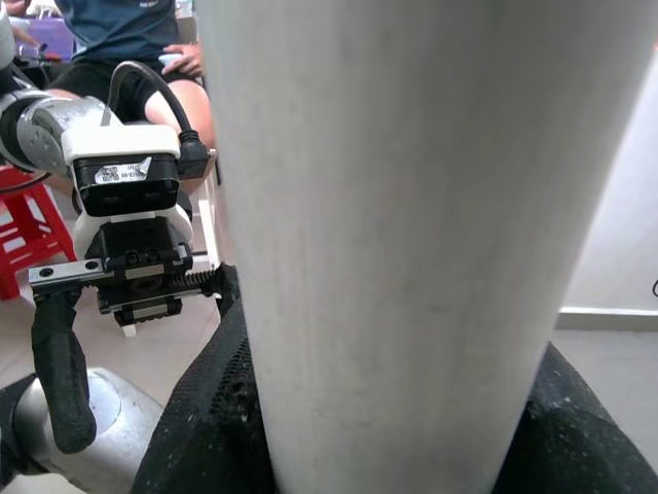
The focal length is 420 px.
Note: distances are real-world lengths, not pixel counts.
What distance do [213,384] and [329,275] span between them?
0.094 ft

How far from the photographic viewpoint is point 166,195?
210 millimetres

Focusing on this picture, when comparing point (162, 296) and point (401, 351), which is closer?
point (401, 351)

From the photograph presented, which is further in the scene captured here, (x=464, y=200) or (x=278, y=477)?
(x=278, y=477)

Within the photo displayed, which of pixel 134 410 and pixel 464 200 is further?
pixel 134 410

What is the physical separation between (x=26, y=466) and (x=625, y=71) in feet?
1.511

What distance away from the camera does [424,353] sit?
5.2 centimetres

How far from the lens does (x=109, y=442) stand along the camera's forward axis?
1.082 feet

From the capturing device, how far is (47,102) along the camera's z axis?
1.029 feet

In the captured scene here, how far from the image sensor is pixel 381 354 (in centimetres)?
5.2

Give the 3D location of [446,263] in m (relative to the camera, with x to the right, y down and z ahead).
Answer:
(0.013, 0.002, 0.046)

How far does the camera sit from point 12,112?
1.059 feet

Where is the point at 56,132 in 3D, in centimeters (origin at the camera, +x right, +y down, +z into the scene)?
(-19.4, -7.8, 29.2)

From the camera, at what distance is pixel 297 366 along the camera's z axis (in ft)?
0.184

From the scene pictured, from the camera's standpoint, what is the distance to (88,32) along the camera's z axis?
3.157 ft
